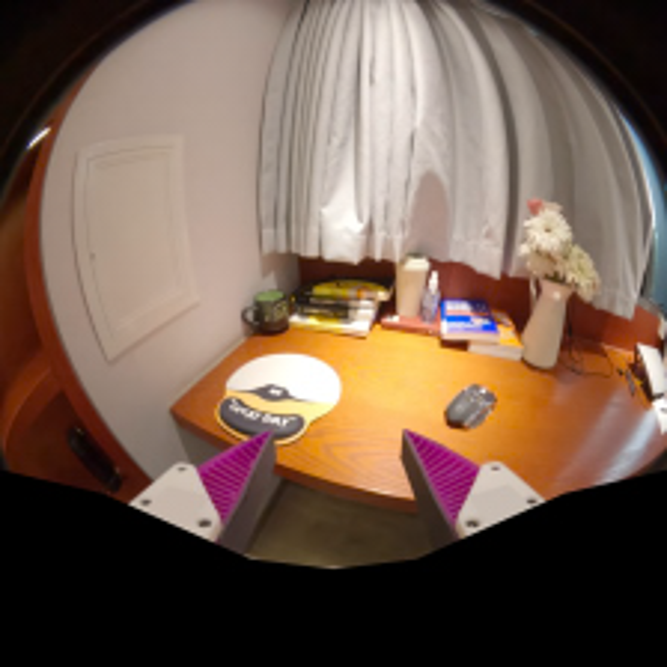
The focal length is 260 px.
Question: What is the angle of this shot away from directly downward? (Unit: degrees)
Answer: 61

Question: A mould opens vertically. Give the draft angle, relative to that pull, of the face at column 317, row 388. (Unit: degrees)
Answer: 89

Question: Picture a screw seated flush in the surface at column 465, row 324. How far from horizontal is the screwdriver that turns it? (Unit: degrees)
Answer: 83

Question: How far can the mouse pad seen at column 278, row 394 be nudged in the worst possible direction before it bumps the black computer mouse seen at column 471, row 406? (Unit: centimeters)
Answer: 19.3

